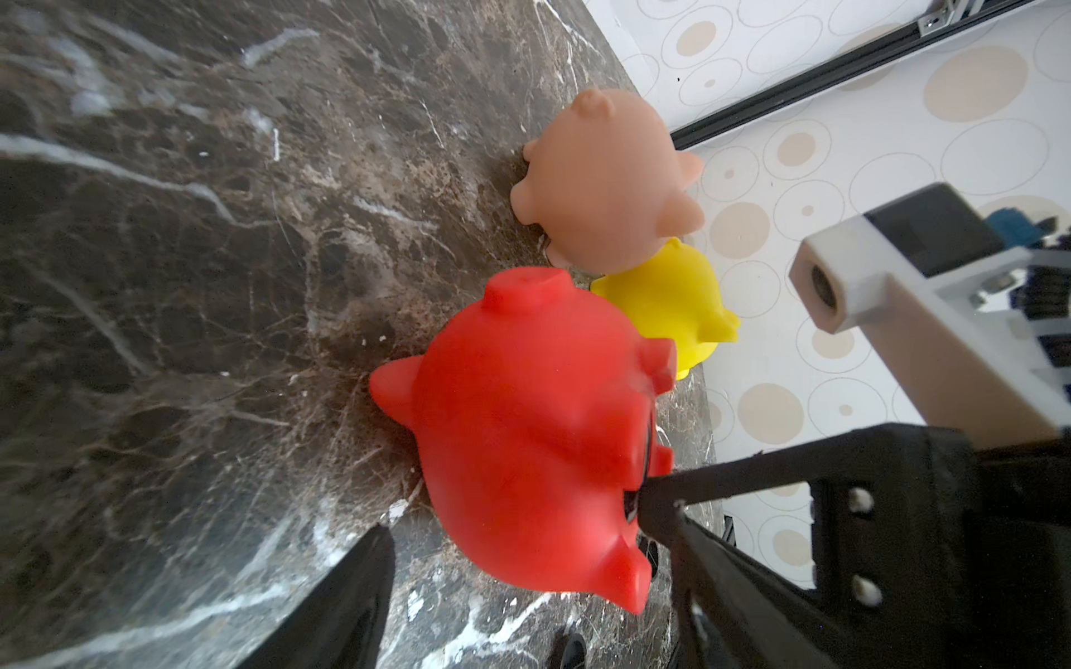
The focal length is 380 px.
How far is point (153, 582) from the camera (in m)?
0.101
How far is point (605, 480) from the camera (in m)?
0.107
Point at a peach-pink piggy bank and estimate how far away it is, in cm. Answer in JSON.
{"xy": [608, 179], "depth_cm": 23.0}
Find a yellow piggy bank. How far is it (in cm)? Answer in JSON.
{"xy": [667, 296], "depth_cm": 30.7}
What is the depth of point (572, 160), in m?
0.234
